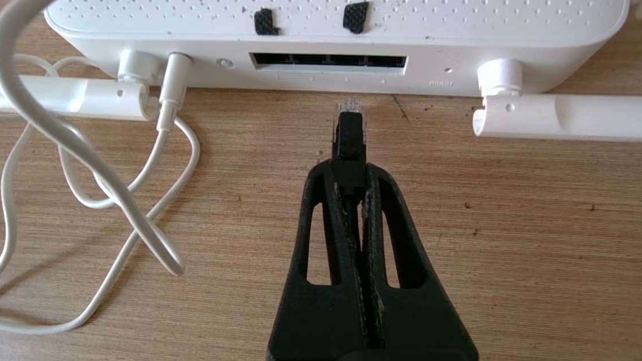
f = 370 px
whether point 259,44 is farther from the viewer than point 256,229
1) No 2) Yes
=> 1
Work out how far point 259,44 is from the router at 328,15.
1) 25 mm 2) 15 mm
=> 1
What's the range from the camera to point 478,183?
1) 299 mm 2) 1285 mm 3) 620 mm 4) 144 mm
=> 4
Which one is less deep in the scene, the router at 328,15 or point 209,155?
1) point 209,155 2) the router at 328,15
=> 2
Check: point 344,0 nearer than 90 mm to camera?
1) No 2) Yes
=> 1
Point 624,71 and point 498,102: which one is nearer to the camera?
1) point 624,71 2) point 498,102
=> 2
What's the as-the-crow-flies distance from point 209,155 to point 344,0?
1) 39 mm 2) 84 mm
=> 2
